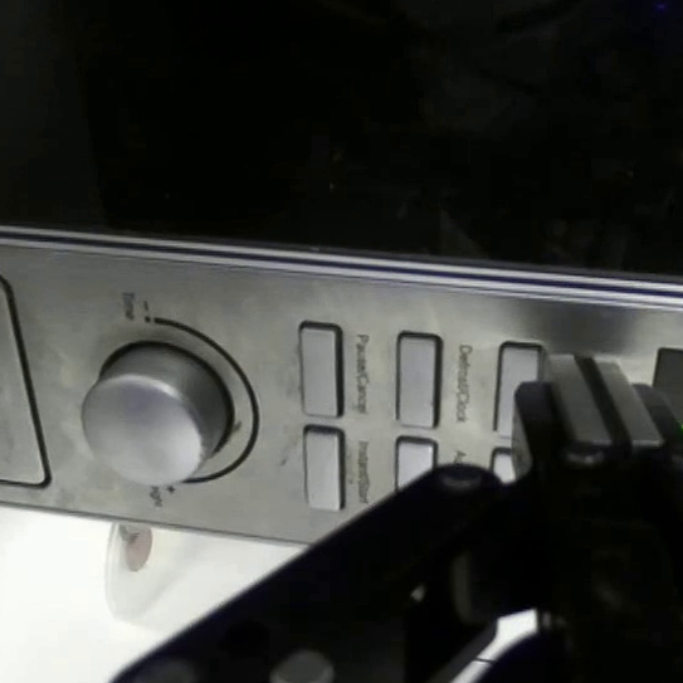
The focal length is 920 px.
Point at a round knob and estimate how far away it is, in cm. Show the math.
Position in the image: (159, 399)
Endpoints: (114, 470), (197, 360)
Size in pixels = √((197 − 114)² + (470 − 360)²) = 138 px
True size ≈ 3.2 cm
Depth = focal length × true size ÷ size in pixels = 920 × 3.2 ÷ 138 = 21.3 cm
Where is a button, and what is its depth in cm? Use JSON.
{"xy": [415, 345], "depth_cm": 19.2}
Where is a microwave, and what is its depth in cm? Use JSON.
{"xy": [315, 135], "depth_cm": 17.7}
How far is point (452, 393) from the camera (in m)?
0.195
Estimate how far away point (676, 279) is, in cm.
17.7
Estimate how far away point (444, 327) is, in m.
0.189
